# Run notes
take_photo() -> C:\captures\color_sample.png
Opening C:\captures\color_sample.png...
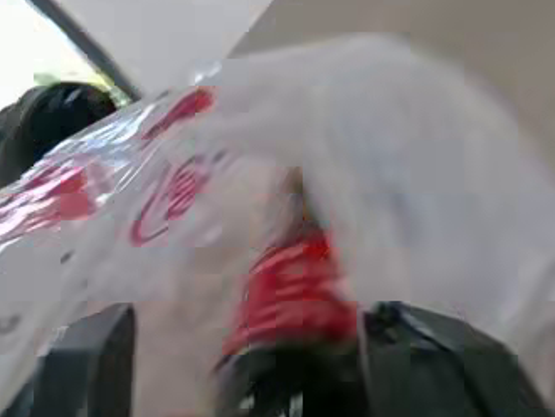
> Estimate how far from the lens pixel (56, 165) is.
roughly 23.9 cm
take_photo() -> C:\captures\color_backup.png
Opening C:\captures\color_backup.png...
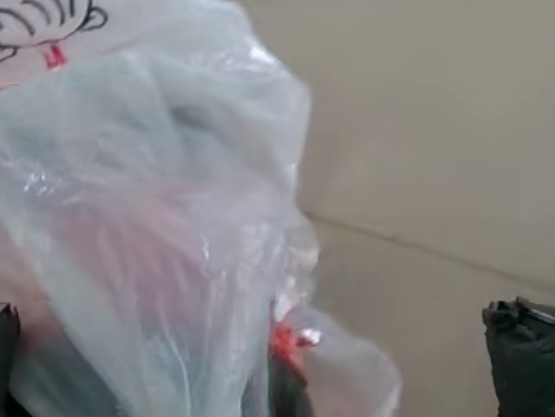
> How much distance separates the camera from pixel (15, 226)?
roughly 10.2 cm
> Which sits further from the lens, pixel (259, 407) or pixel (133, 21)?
pixel (133, 21)
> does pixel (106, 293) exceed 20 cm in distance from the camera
no
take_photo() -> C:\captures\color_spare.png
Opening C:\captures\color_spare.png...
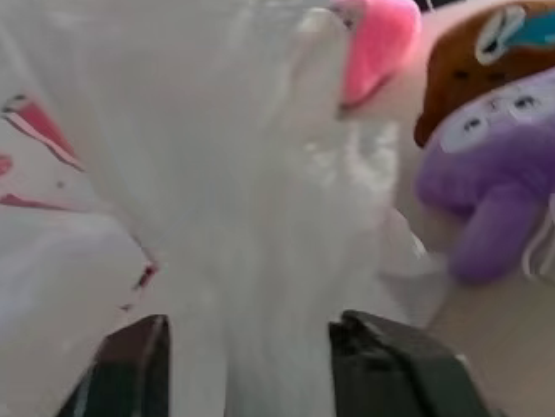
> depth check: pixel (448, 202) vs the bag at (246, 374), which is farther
pixel (448, 202)
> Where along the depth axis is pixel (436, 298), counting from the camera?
roughly 28.6 cm
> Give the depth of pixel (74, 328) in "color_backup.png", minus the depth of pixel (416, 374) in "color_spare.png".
2.3 cm
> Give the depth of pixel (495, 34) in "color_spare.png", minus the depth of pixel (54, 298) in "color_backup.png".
27.8 cm
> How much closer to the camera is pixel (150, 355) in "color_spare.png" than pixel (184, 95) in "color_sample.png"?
14.0 cm
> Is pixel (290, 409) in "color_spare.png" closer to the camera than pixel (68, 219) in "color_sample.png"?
yes
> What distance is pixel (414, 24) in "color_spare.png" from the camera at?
roughly 52.6 cm
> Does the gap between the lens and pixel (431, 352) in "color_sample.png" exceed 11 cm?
no
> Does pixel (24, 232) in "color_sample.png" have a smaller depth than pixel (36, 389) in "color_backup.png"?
no
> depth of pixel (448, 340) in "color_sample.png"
roughly 8.2 cm
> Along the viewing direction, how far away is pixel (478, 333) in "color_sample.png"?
roughly 8.5 cm
